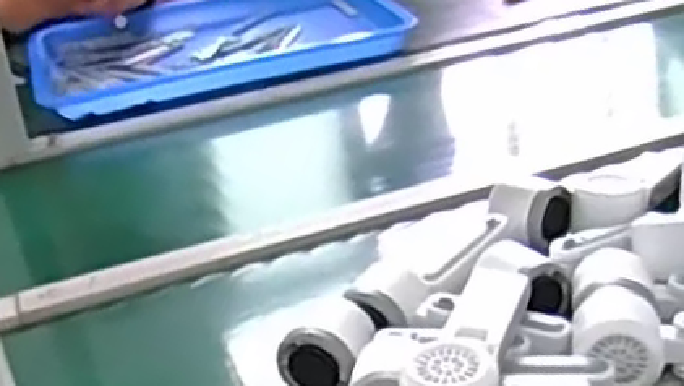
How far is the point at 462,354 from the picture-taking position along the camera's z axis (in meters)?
0.625

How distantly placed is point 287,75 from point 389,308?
594mm

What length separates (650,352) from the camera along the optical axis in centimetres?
68.8

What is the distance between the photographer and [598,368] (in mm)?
678

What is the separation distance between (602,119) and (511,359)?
134.7cm

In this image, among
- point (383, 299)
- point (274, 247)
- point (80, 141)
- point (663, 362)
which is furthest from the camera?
point (80, 141)

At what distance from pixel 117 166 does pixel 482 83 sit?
37.81 inches

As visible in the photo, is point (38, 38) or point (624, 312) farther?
point (38, 38)

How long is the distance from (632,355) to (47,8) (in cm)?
94.3

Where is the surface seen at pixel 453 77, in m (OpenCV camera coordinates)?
(0.215, -0.224, 2.094)

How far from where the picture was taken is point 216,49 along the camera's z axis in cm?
143.3

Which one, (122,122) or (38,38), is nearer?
(122,122)

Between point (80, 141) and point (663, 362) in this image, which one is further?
point (80, 141)

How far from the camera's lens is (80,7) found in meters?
1.365

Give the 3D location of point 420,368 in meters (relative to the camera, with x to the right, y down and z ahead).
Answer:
(0.045, 0.101, 0.624)

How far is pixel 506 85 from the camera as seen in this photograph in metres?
2.056

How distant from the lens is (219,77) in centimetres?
129.0

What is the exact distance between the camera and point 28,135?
47.63 inches

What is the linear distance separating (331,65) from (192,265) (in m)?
0.454

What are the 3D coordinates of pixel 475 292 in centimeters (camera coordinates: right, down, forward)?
(8.9, 6.7, 72.2)

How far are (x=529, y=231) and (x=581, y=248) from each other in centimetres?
6.2

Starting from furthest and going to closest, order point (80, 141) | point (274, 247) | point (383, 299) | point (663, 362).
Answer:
point (80, 141) → point (274, 247) → point (383, 299) → point (663, 362)

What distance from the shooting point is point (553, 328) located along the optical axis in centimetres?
72.7
